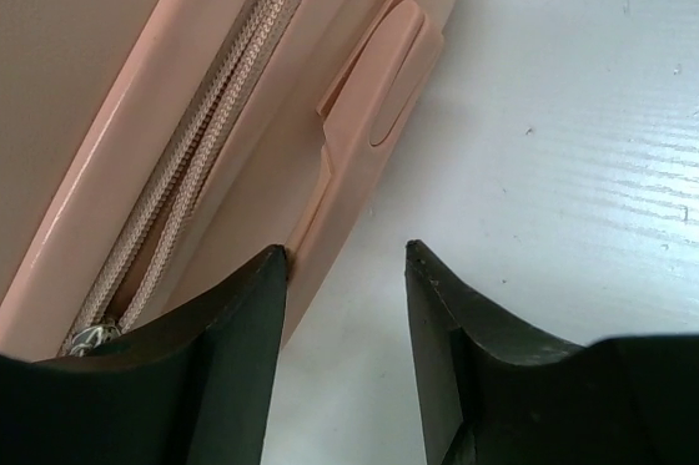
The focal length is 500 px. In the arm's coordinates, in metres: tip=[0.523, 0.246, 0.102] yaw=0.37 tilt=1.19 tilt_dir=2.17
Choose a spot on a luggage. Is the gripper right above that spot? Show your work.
Luggage: pixel (195, 77)
Spot straight below the gripper: (345, 251)
Offset right in the picture ≈ 0.001 m
Offset up in the picture ≈ 0.031 m
Picture right, in the arm's axes = (cos(yaw), sin(yaw)) = (cos(0.37), sin(0.37)) = (0.932, 0.362)
Picture up, in the arm's axes = (-sin(yaw), cos(yaw)) = (-0.362, 0.932)
Move = offset right × picture right + offset up × picture up = 0.001 × (0.932, 0.362) + 0.031 × (-0.362, 0.932) = (-0.010, 0.029) m
Target = tip + move = (0.523, 0.246) + (-0.010, 0.029) = (0.513, 0.275) m
Distance to move = √((-0.010)² + 0.029²) = 0.031 m
Lined up (within 0.02 m)? 0.031 ≥ 0.02, so no
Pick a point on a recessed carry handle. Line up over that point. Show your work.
Recessed carry handle: pixel (365, 109)
Spot straight below the gripper: (345, 251)
Offset right in the picture ≈ 0.016 m
Offset up in the picture ≈ 0.037 m
Picture right, in the arm's axes = (cos(yaw), sin(yaw)) = (cos(0.37), sin(0.37)) = (0.932, 0.362)
Picture up, in the arm's axes = (-sin(yaw), cos(yaw)) = (-0.362, 0.932)
Move = offset right × picture right + offset up × picture up = 0.016 × (0.932, 0.362) + 0.037 × (-0.362, 0.932) = (0.002, 0.040) m
Target = tip + move = (0.523, 0.246) + (0.002, 0.040) = (0.525, 0.286) m
Distance to move = √(0.002² + 0.040²) = 0.040 m
Lined up to begin with (within 0.02 m)? 0.040 ≥ 0.02, so no
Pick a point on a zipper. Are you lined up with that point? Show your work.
Zipper: pixel (165, 206)
Spot straight below the gripper: (345, 251)
Offset right in the picture ≈ -0.017 m
Offset up in the picture ≈ 0.007 m
Picture right, in the arm's axes = (cos(yaw), sin(yaw)) = (cos(0.37), sin(0.37)) = (0.932, 0.362)
Picture up, in the arm's axes = (-sin(yaw), cos(yaw)) = (-0.362, 0.932)
Move = offset right × picture right + offset up × picture up = -0.017 × (0.932, 0.362) + 0.007 × (-0.362, 0.932) = (-0.018, 0.000) m
Target = tip + move = (0.523, 0.246) + (-0.018, 0.000) = (0.505, 0.246) m
Distance to move = √((-0.018)² + 0.000²) = 0.018 m
Lined up (within 0.02 m)? 0.018 < 0.02, so yes
